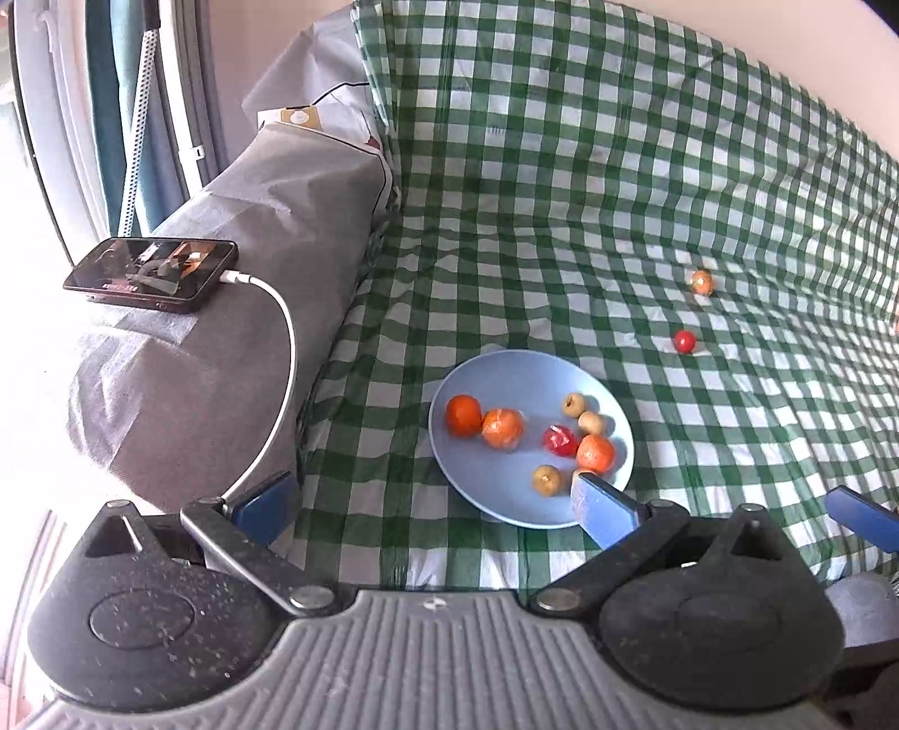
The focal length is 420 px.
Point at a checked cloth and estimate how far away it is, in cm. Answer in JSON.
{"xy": [579, 155], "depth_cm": 60.2}
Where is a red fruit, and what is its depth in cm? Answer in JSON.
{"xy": [560, 439], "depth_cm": 36.1}
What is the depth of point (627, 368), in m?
0.47
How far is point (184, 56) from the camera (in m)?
0.56
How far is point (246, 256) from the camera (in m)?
0.30
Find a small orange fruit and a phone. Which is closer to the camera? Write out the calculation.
Small orange fruit: pixel (463, 409), depth ≈ 36.5 cm
Phone: pixel (169, 274), depth ≈ 25.2 cm
Comparison: 25.2 < 36.5
Answer: phone
